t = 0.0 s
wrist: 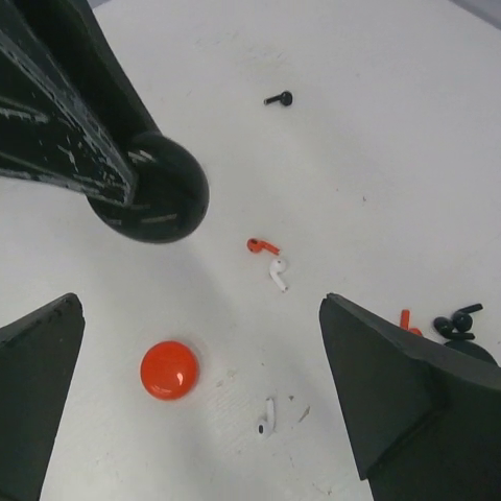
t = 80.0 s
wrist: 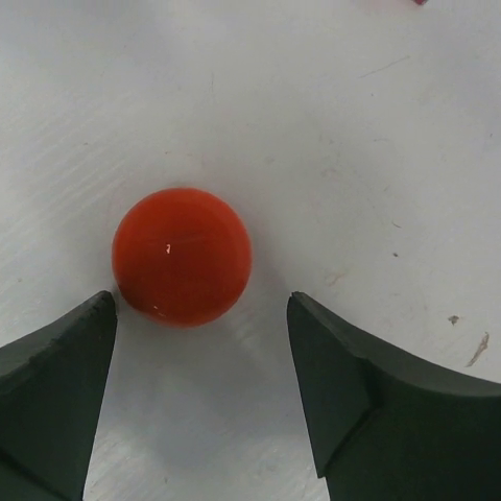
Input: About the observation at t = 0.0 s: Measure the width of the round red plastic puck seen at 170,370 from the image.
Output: 5.0 centimetres.
